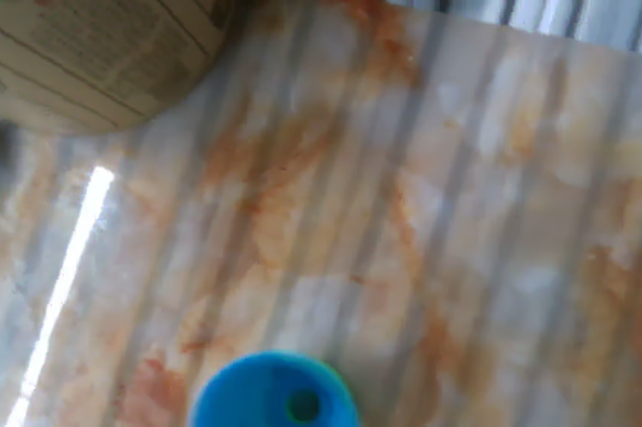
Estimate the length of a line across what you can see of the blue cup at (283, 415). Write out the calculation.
Physical span: about 8.7 cm
Edge pixels: (194, 406), (357, 424)
Apparent span = sqrt((357 - 194)^2 + (424 - 406)^2) = 164 px
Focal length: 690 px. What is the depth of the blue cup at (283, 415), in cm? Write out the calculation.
Distance = focal length * physical span / apparent span = 690 * 8.7 / 164 = 36.6 cm
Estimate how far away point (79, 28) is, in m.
0.30
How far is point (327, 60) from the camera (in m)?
0.42
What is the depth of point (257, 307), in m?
0.42
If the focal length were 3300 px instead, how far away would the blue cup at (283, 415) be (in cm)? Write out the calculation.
Distance = focal length * physical span / apparent span = 3300 * 8.7 / 164 = 175.1 cm
